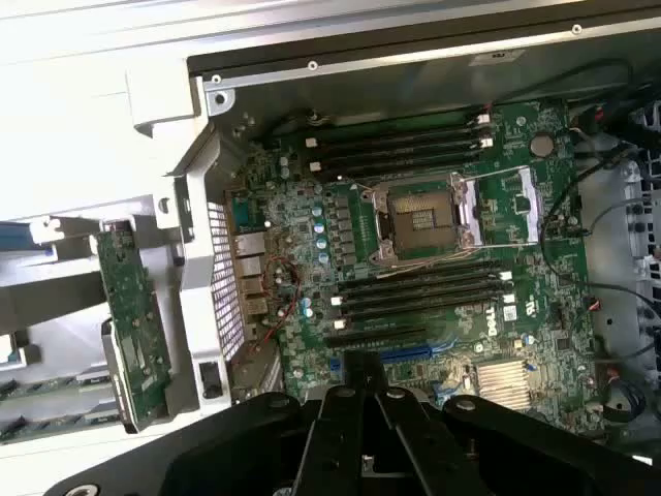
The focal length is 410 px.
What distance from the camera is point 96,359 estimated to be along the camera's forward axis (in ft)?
1.221

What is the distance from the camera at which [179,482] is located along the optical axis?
0.079 m

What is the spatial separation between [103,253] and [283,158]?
0.533ft

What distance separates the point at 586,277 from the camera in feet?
1.210

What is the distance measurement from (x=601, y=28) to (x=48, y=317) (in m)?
0.385

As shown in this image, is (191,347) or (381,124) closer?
(191,347)

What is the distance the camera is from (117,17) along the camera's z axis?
368 mm

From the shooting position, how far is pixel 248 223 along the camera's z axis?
35.7 cm

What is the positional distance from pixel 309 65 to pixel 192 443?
186mm

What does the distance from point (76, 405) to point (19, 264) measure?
141 millimetres

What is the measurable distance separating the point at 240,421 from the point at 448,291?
299 mm

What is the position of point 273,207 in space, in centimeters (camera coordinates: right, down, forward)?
(-5.1, -4.0, 36.4)

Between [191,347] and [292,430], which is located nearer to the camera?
[292,430]

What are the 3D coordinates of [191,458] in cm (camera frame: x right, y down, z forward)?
(-2.8, 4.2, 8.2)

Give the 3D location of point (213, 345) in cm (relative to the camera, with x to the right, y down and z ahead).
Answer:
(-6.1, 4.9, 21.3)

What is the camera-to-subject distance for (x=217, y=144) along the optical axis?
0.225 metres

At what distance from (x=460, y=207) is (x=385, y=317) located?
0.389ft

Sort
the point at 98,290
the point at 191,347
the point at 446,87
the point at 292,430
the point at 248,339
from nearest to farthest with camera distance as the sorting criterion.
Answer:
the point at 292,430
the point at 191,347
the point at 446,87
the point at 248,339
the point at 98,290

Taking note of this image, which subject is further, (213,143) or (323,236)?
(323,236)

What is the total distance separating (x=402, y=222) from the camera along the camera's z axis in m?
0.363

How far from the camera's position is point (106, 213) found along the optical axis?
37.1 centimetres

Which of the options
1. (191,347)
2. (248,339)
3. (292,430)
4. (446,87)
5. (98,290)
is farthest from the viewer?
(98,290)

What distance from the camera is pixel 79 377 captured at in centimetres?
35.4
